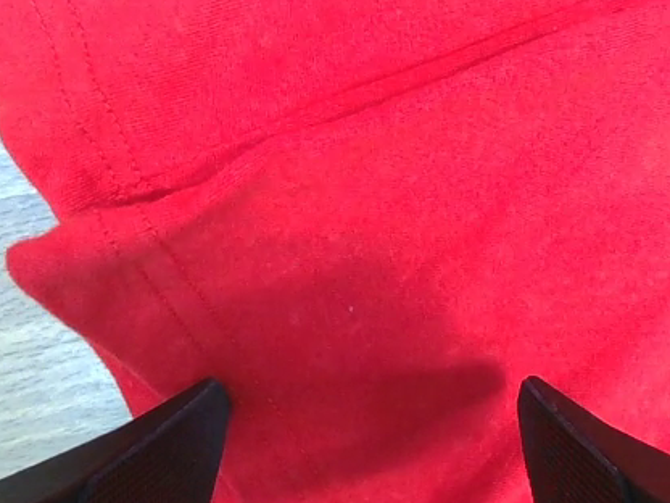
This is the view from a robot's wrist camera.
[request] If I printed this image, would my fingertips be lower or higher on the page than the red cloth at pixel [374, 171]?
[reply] lower
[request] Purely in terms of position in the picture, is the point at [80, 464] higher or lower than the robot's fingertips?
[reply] lower
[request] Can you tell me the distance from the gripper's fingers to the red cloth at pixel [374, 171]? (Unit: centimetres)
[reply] 5.1 centimetres
